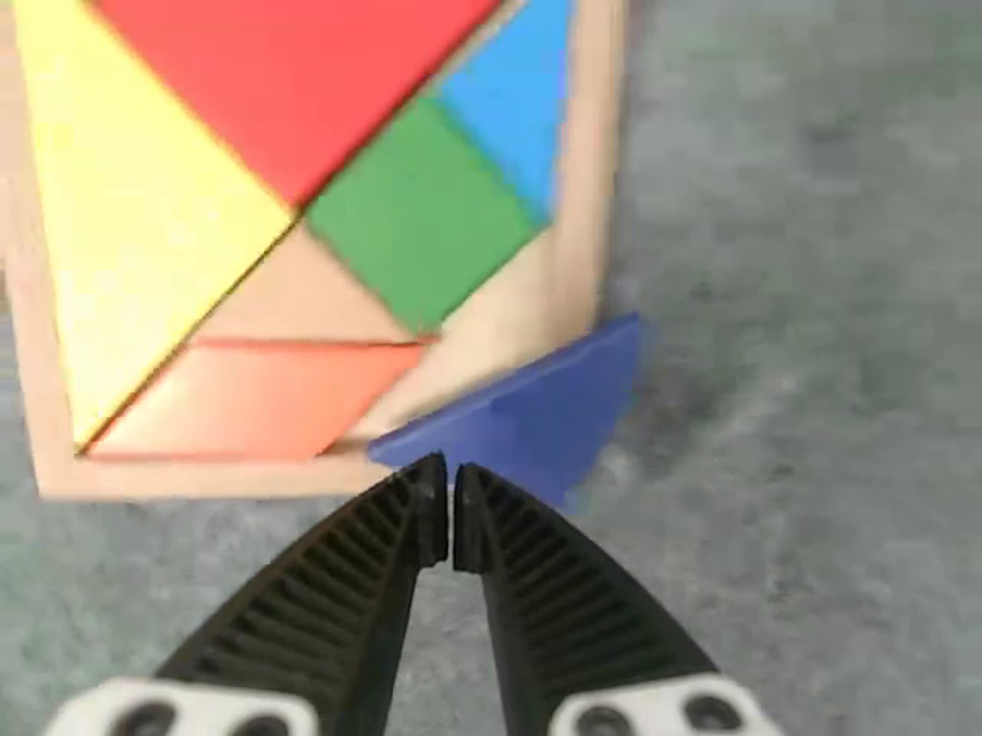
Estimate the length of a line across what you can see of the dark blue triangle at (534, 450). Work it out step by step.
True size ≈ 3.7 cm
Opposite edges: (499, 380), (563, 506)
Apparent size = sqrt((563 - 499)^2 + (506 - 380)^2) = 141 px
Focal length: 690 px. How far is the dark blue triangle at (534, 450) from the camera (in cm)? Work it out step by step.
Distance = focal length * true size / apparent size = 690 * 3.7 / 141 = 18.1 cm
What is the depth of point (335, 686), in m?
0.079
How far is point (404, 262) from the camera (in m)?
0.161
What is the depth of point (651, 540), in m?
0.182
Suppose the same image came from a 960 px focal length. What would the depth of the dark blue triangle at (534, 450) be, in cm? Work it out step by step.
Distance = focal length * true size / apparent size = 960 * 3.7 / 141 = 25.2 cm
